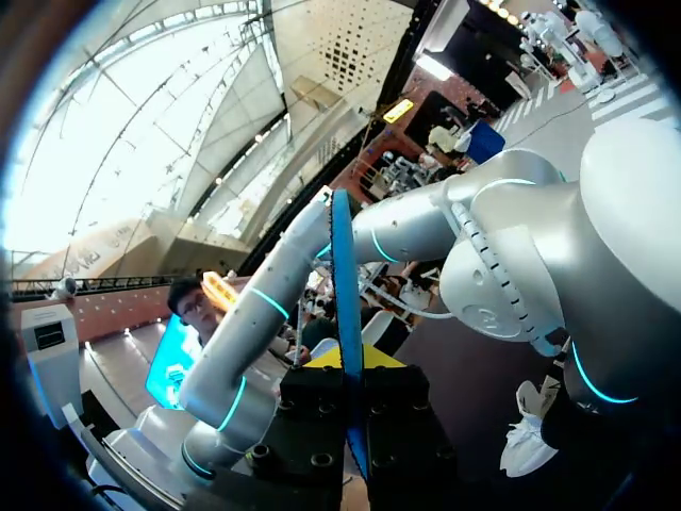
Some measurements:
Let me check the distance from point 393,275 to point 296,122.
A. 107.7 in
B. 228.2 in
B. 228.2 in
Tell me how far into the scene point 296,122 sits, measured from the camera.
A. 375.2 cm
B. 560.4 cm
B. 560.4 cm
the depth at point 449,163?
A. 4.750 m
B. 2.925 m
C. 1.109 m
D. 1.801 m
A. 4.750 m
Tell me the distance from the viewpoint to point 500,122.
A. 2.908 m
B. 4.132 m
B. 4.132 m
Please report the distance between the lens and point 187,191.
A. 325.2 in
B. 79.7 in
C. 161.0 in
C. 161.0 in
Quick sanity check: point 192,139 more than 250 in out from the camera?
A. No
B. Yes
A. No
